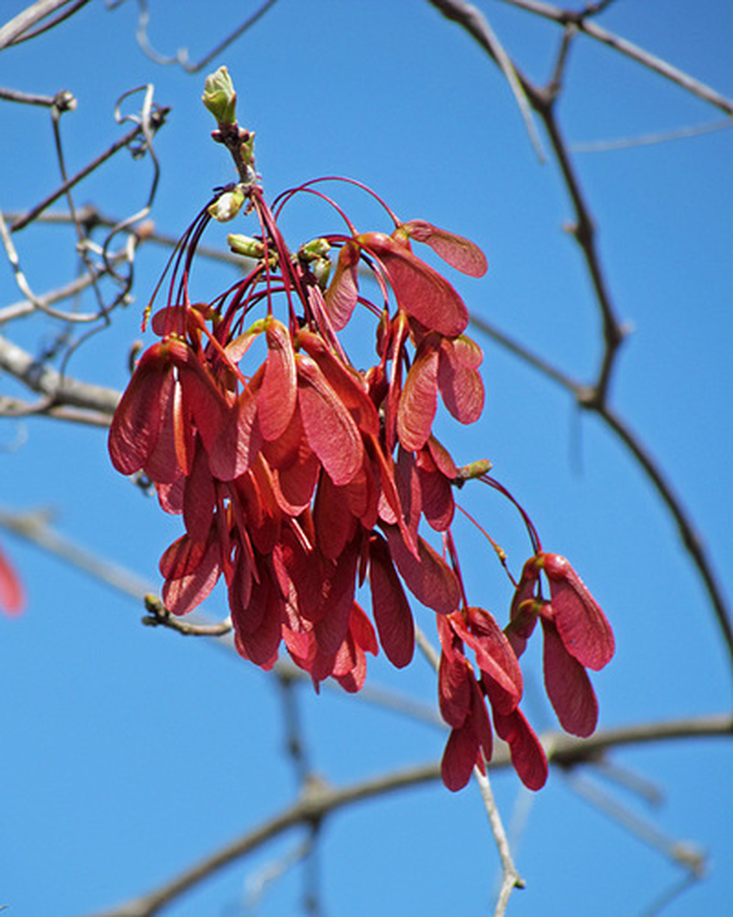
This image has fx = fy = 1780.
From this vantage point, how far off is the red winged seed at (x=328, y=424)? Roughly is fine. ~0.27 m
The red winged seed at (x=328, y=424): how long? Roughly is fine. ~0.02 m
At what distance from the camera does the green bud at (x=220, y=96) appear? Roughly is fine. ~0.29 m
